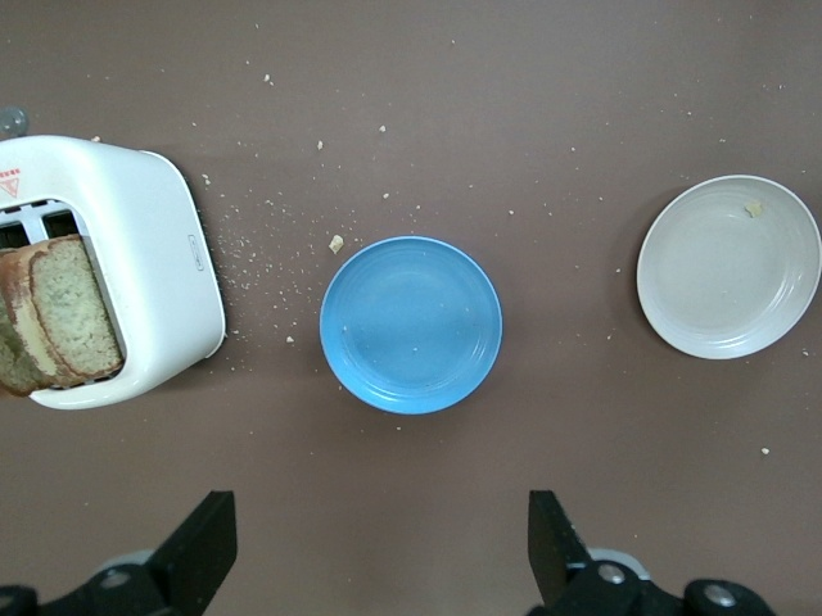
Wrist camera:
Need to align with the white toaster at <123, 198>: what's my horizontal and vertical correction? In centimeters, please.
23 cm left; 14 cm up
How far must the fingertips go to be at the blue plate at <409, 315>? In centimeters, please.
40 cm
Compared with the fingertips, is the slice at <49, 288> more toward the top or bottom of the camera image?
top
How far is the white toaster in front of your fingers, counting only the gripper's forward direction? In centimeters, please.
25 cm
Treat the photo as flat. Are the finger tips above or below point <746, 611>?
above
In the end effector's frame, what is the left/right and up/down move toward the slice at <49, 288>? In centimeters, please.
26 cm left; 6 cm up
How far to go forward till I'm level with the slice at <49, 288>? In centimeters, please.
21 cm
